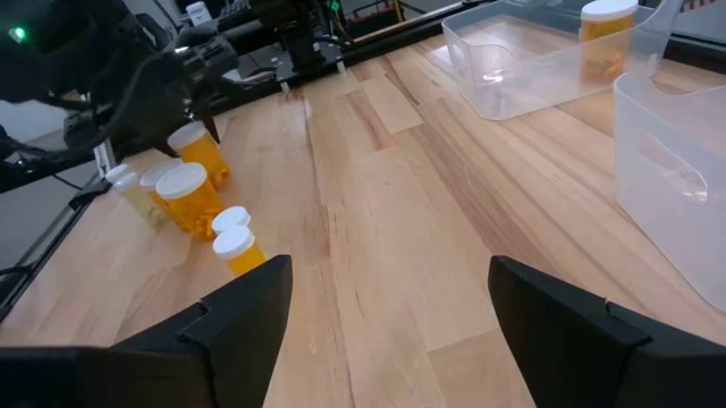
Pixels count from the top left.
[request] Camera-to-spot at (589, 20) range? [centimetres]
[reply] roughly 34.3 centimetres
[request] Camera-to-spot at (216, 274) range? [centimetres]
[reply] roughly 31.8 centimetres
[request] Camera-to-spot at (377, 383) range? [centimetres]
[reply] roughly 20.3 centimetres
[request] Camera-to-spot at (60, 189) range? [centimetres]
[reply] roughly 60.6 centimetres
